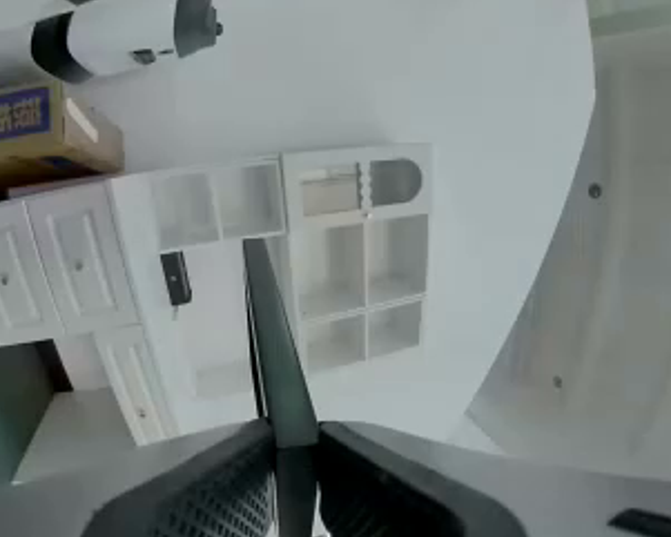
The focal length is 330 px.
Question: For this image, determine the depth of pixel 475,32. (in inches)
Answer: ~58.3 in

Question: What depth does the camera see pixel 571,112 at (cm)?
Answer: ~188.1 cm

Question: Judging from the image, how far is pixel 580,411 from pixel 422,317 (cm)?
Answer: ~437.3 cm

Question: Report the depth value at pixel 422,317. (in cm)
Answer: ~156.6 cm

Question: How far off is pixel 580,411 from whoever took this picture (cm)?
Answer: ~409.3 cm

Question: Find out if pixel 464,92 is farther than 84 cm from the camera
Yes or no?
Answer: yes

